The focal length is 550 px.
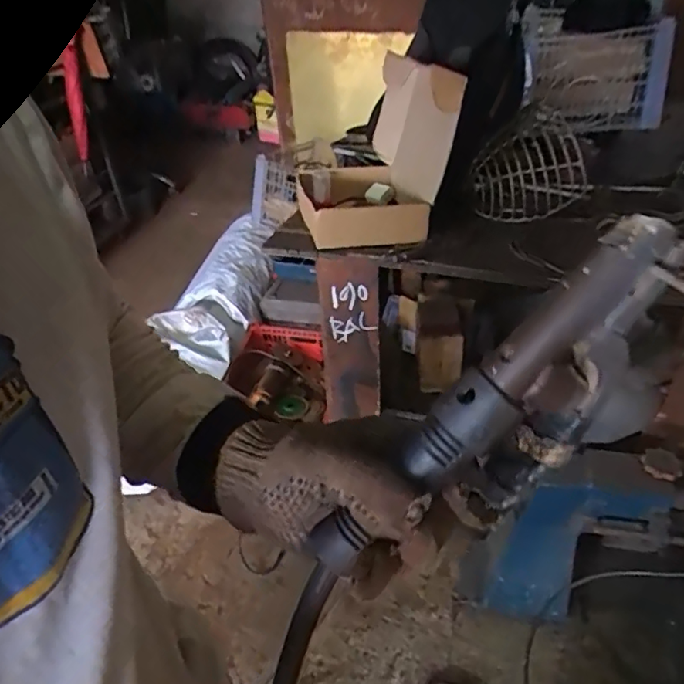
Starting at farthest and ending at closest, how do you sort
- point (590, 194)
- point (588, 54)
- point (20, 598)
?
point (590, 194) → point (588, 54) → point (20, 598)

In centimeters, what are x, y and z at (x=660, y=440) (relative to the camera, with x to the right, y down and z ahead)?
(63.4, 19.6, 109.9)

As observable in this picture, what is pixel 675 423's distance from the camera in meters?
1.099

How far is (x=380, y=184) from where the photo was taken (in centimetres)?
115.1

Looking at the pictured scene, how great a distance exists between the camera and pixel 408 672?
116.1 cm

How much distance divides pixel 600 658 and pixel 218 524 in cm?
93.3

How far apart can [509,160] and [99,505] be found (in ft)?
3.275

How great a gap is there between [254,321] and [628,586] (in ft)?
3.725

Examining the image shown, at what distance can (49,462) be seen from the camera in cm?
21.4

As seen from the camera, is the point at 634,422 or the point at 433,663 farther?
the point at 433,663

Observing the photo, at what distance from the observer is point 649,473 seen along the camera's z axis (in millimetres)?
969

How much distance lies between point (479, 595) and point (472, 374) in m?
1.141

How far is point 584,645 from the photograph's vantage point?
48.64 inches

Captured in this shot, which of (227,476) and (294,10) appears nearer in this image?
(227,476)

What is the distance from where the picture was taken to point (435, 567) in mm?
1361

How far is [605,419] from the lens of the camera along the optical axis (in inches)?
40.27

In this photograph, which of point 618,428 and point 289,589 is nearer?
point 618,428

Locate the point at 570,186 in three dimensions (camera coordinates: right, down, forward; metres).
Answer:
(0.462, -0.315, 1.119)

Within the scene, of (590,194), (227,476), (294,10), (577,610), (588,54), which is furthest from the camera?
(294,10)

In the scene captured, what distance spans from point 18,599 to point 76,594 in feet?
0.081

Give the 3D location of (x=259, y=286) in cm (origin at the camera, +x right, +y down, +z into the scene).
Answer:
(-25.1, -16.9, 166.9)

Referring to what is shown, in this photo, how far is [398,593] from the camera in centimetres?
130.3

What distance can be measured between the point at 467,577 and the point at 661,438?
52.8 cm
